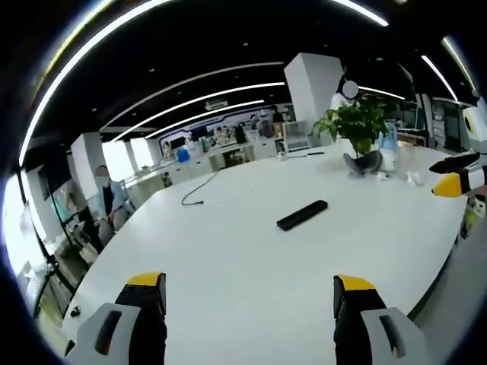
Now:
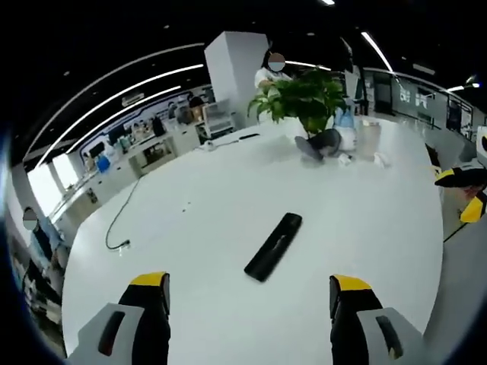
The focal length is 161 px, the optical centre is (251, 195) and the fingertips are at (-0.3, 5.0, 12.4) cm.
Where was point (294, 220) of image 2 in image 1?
[322, 204]
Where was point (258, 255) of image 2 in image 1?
[289, 217]
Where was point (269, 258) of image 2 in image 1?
[296, 220]
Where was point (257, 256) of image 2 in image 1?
[289, 217]
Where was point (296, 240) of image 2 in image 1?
[319, 216]
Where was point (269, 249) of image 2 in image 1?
[298, 215]
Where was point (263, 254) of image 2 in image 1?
[293, 217]
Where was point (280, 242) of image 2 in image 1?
[308, 212]
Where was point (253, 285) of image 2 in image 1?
[278, 232]
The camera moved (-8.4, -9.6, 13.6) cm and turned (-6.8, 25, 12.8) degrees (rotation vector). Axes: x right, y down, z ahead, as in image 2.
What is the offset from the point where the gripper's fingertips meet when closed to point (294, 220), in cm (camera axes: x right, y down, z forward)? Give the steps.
In image 1: (322, 204)
Lens distortion: too large to triangulate
Estimated depth: about 29.9 cm
Right of the camera: about 8.1 cm
Down from the camera: about 4.8 cm
From the fingertips = (right, down, depth) - fingertips = (8.1, 4.8, 29.9) - (-0.3, 5.0, 12.4) = (8.4, -0.2, 17.5) cm
Between the fingers? no
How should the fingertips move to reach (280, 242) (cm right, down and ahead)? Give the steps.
In image 1: (308, 212)
Lens distortion: small
With the camera's turn undone = (308, 212) rotated by (6.8, -25, -12.8) degrees = (236, 188)
Shift in y = 188 - 242 = -54 px
Pixels from centre = 188 - 195 = -7 px
Depth = (focal length * move down - pixels from centre * move ahead) / shift = (161 * (-9.6) - (-7) * 13.6) / (-54) = (-1545.6 - (-95.2)) / (-54) = -1450.4 / (-54) = 26.9 cm
Right of the camera: about 4.9 cm
Down from the camera: about 8.1 cm
From the fingertips = (right, down, depth) - fingertips = (4.9, 8.1, 26.9) - (-0.3, 5.0, 12.4) = (5.2, 3.1, 14.5) cm
Between the fingers? no
